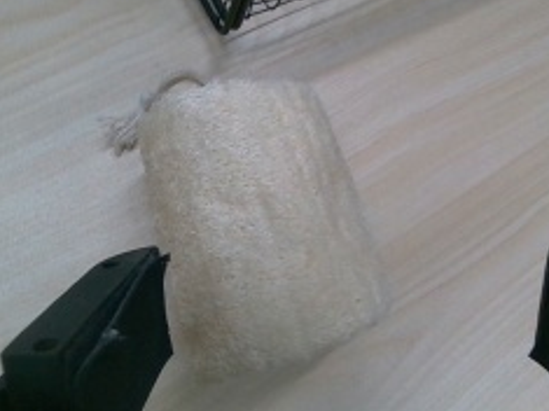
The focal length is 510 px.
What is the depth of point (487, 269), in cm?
22.0
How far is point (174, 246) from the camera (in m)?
0.136
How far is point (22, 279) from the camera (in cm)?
16.4
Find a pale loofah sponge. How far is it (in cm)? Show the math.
Position in the image: (274, 279)
Opposite edges: (236, 82), (287, 363)
Size in the image = √((287 - 236)² + (363 - 82)²) = 286 px
True size ≈ 7.5 cm
Depth = focal length × true size / size in the image = 510 × 7.5 / 286 = 13.4 cm
